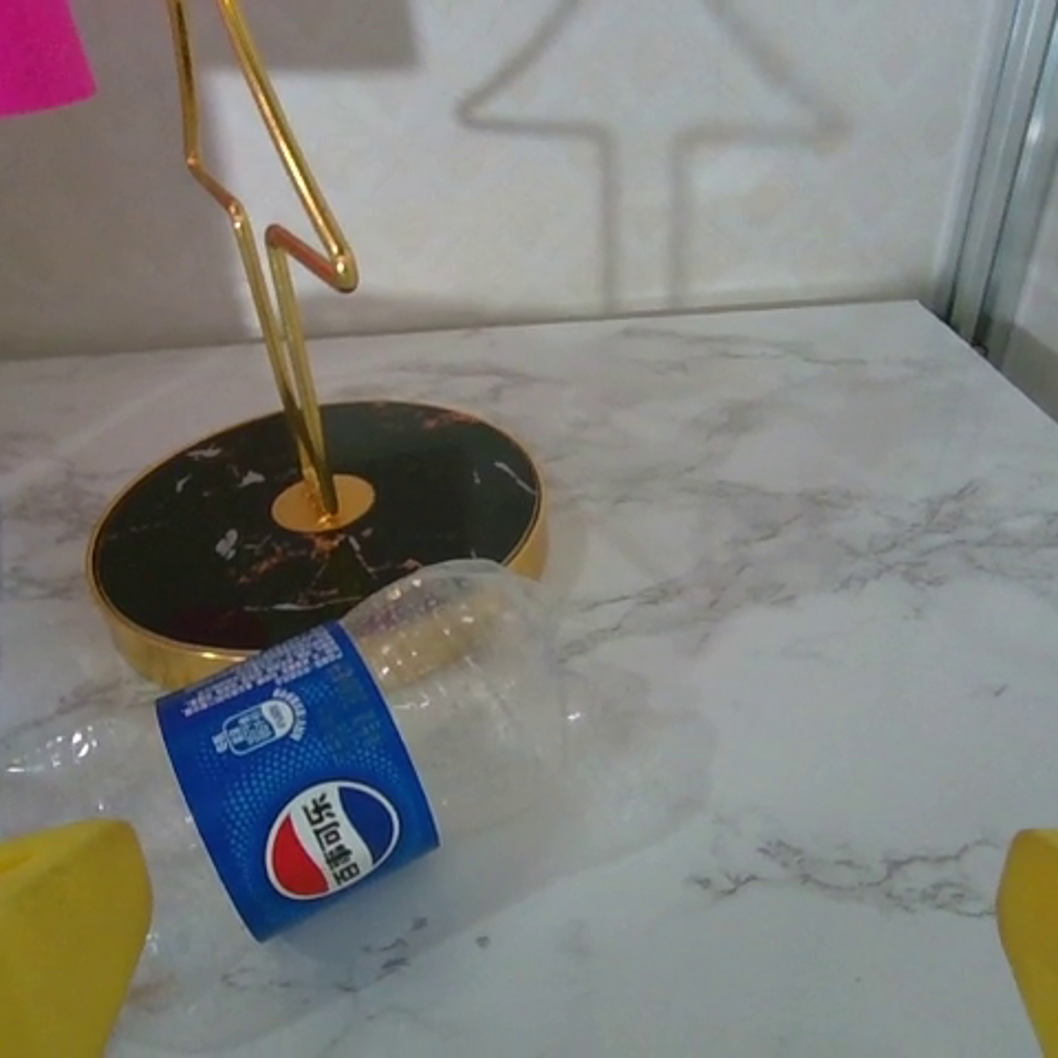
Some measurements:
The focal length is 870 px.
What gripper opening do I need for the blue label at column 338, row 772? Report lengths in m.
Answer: 0.041
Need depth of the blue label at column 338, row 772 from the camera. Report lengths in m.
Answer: 0.172
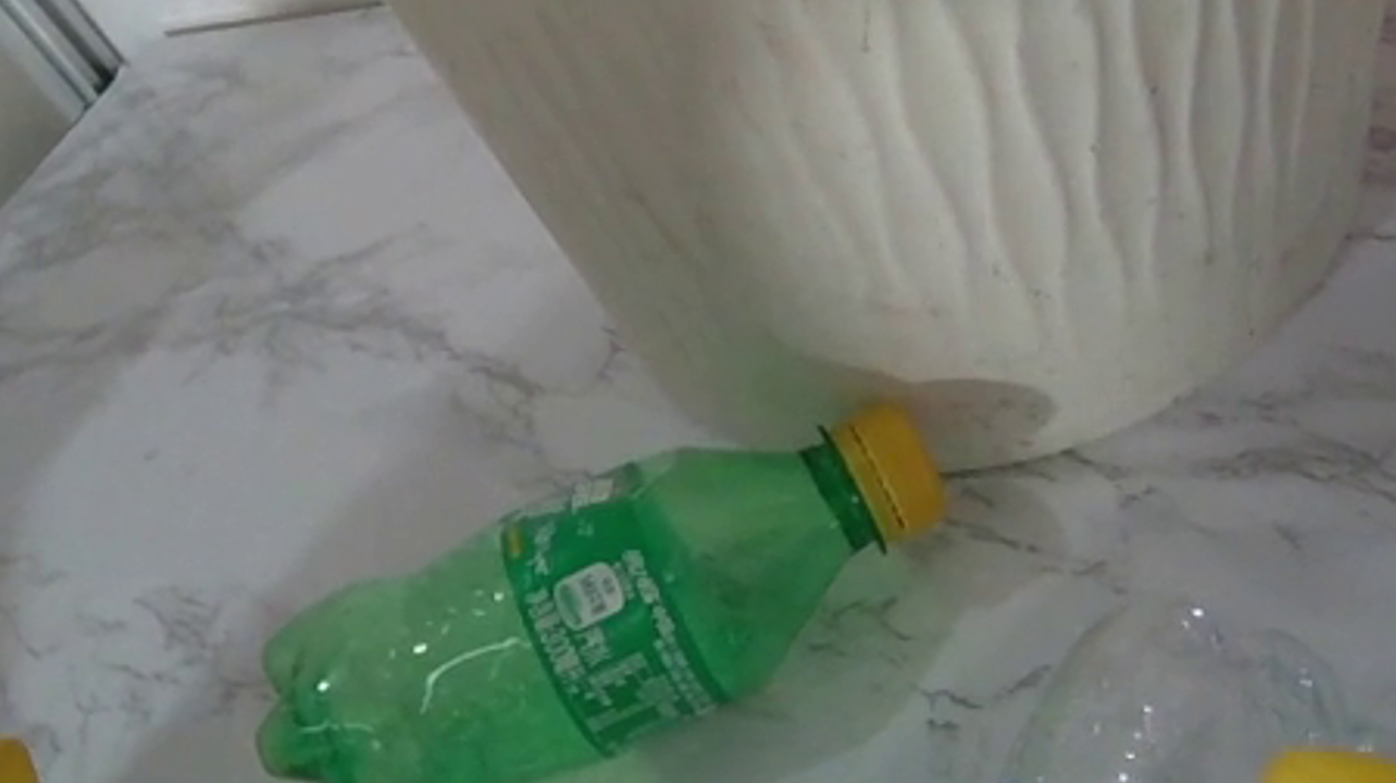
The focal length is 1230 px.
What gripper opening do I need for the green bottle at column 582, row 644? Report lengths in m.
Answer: 0.053
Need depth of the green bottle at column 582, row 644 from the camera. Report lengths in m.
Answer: 0.253
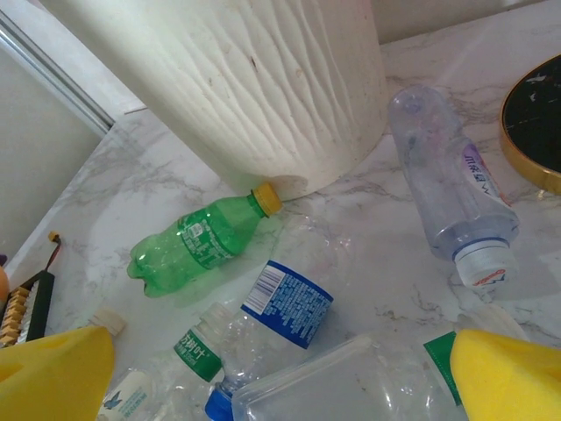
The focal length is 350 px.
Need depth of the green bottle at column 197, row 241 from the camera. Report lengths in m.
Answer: 0.313
